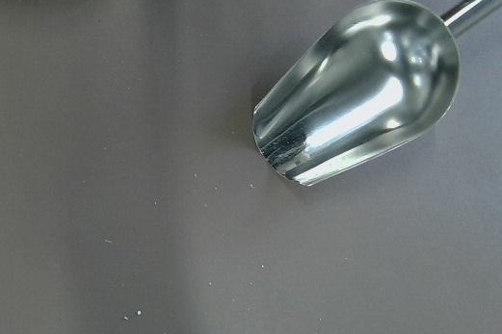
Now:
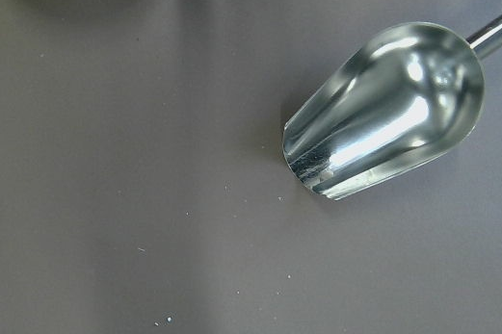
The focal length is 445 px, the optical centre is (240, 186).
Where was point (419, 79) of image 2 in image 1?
[393, 59]
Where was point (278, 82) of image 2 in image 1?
[248, 64]
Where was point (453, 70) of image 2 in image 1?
[427, 49]
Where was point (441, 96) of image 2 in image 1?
[416, 76]
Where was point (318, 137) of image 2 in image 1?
[290, 120]
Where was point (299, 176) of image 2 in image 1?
[271, 162]
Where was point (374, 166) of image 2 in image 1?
[349, 149]
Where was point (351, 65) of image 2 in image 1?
[322, 44]
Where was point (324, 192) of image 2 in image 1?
[296, 178]
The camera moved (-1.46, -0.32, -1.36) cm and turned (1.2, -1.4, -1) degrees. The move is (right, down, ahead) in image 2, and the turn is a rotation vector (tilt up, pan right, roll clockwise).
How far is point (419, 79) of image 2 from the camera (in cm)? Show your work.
In image 1: (393, 59)
Lens distortion: small
Corrected for the turn = (393, 59) rotated by (-1.2, 1.4, 1) degrees = (406, 71)
Parallax in x = 406 − 419 = -13 px
Pixels from centre = 406 − 240 = 166 px
Depth = (focal length × move right − pixels from centre × move ahead) ÷ parallax = (445 × (-1.46) − 166 × (-1.36)) ÷ (-13) = (-649.7 − (-225.76)) ÷ (-13) = -423.94 ÷ (-13) = 32.6 cm
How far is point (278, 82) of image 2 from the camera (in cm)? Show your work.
In image 1: (248, 64)
Lens distortion: small
Corrected for the turn = (248, 64) rotated by (-1.2, 1.4, 1) degrees = (261, 74)
Parallax in x = 261 − 278 = -17 px
Pixels from centre = 261 − 240 = 21 px
Depth = (focal length × move right − pixels from centre × move ahead) ÷ parallax = (445 × (-1.46) − 21 × (-1.36)) ÷ (-17) = (-649.7 − (-28.56)) ÷ (-17) = -621.14 ÷ (-17) = 36.5 cm
